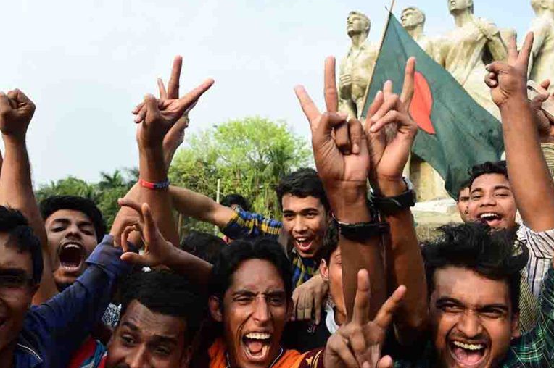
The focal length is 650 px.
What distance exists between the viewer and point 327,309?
3051mm

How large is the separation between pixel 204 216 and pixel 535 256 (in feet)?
7.57

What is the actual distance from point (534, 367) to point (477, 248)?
0.43 meters

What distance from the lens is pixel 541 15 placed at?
15.6m

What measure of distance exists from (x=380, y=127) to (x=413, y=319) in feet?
2.15

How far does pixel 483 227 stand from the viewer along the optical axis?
2502 millimetres

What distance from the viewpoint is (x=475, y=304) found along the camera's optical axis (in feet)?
7.24

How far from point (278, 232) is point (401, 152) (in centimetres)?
240

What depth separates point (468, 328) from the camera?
2.16 meters

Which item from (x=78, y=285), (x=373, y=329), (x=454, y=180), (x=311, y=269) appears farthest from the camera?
(x=454, y=180)

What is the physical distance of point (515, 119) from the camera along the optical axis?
256 cm

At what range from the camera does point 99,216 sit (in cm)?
382

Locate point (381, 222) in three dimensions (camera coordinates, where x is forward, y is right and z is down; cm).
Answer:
(218, 35, 13)

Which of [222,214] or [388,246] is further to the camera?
[222,214]

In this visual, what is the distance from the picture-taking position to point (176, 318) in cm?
263

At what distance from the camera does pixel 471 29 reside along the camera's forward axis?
15.3m

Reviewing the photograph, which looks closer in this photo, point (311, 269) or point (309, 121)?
point (309, 121)

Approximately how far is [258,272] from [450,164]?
5.50 meters

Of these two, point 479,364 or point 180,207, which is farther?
point 180,207

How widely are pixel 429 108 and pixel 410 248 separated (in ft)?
19.7

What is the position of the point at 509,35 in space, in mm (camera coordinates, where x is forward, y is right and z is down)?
(15578, 5567, -3569)

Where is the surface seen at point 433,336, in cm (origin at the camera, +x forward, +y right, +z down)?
(225, 54, 53)

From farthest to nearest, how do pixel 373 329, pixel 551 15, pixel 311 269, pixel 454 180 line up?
pixel 551 15, pixel 454 180, pixel 311 269, pixel 373 329
